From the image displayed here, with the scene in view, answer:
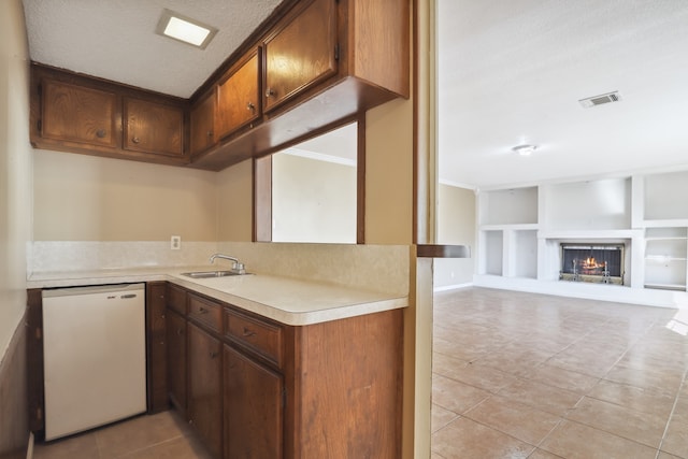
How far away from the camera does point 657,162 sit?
5719 millimetres

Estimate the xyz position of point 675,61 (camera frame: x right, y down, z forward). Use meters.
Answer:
(2.45, -1.24, 2.48)

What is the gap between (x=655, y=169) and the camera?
19.8 feet

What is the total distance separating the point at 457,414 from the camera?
7.32 ft

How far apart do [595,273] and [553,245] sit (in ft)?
3.13

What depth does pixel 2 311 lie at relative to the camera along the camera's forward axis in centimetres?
109

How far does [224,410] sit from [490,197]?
28.2 ft

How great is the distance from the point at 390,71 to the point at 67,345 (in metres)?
2.28

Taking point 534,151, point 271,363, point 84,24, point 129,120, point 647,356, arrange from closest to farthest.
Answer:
1. point 271,363
2. point 84,24
3. point 129,120
4. point 647,356
5. point 534,151

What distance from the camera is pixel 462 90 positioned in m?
3.00

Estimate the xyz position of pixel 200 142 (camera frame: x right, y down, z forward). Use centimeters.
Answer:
(-110, -67, 257)

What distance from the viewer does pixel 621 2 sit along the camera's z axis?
1887mm

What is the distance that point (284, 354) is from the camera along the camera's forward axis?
114 centimetres

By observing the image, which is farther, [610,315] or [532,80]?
[610,315]

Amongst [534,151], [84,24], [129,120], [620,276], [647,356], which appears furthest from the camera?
[620,276]

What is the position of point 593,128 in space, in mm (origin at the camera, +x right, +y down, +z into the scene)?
(2926, -1183, 3930)

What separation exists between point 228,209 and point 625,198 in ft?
25.0

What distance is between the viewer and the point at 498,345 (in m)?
3.63

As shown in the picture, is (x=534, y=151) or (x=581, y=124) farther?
(x=534, y=151)

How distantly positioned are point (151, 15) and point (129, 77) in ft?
2.70

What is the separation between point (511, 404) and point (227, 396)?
195 centimetres

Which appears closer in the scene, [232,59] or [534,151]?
[232,59]

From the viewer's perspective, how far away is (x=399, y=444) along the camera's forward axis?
1.40m
